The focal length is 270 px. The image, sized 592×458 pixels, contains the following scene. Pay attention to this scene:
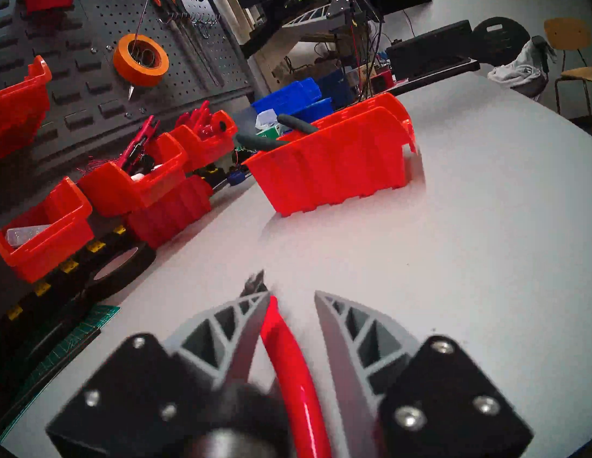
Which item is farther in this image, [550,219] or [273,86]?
[273,86]

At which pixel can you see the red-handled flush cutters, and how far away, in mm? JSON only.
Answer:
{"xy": [295, 366], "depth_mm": 108}

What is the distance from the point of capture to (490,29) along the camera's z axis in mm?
1352

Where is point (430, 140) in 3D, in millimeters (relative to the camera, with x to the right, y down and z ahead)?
(166, -108, 309)

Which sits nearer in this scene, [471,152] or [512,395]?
[512,395]

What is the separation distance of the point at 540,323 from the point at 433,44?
1.093 m

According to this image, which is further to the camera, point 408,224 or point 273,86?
point 273,86

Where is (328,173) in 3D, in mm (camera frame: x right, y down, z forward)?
(31, -52, 247)

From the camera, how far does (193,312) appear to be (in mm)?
203

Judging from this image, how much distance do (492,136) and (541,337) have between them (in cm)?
23.8

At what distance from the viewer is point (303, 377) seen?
10.3 centimetres

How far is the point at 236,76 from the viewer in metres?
0.786

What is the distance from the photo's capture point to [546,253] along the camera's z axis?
0.109 m

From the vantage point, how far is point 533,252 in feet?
0.374

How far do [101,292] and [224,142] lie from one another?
0.994ft

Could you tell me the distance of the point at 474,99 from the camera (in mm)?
387

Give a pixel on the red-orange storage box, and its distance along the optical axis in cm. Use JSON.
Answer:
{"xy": [328, 176], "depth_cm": 24.9}

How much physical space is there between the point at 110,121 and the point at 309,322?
0.537 metres

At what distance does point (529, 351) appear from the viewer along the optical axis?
0.080m
